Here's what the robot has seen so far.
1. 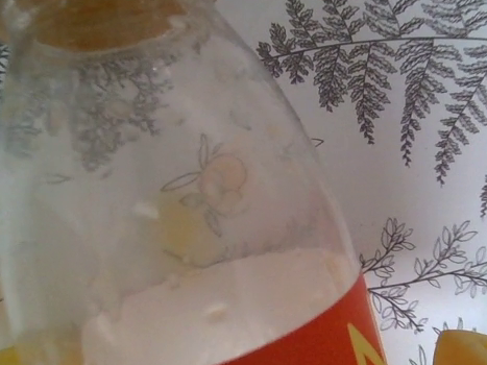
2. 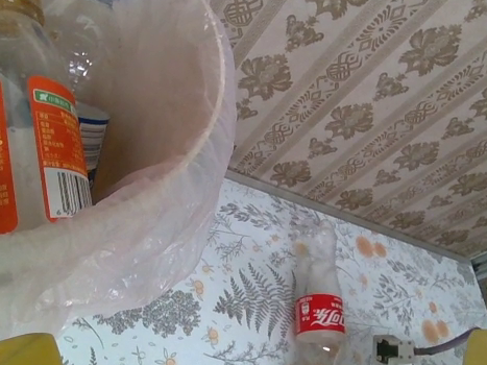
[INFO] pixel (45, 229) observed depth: 0.131 m.
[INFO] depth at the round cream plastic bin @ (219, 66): 0.215 m.
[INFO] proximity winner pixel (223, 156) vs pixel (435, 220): Pixel (223, 156).
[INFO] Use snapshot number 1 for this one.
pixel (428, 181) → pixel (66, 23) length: 0.100 m.
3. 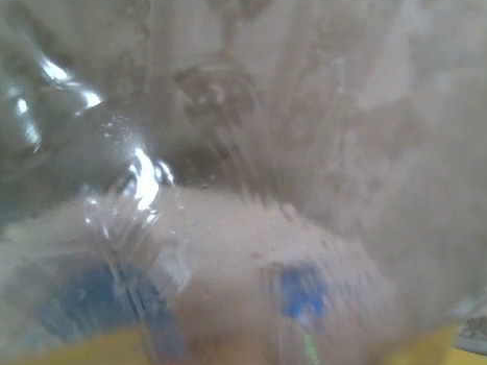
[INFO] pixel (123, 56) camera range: 0.298 m.
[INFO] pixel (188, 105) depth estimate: 0.328 m.
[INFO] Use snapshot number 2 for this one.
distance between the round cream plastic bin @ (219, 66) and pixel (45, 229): 0.125 m.
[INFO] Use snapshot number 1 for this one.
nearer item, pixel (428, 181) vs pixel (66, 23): Pixel (66, 23).
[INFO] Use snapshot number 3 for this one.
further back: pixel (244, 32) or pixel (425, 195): Pixel (425, 195).
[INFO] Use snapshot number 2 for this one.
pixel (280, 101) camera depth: 0.533 m.
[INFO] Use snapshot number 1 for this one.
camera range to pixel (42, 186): 0.089 m.
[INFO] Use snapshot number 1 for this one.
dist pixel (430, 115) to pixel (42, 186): 0.102 m.
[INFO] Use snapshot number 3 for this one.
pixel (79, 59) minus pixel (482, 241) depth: -0.107 m.
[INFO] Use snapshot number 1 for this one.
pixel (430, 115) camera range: 0.114 m.
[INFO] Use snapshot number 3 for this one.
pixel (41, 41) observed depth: 0.294 m.
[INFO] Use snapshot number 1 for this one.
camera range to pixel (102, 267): 0.086 m.
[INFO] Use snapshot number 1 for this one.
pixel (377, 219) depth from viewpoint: 0.112 m.
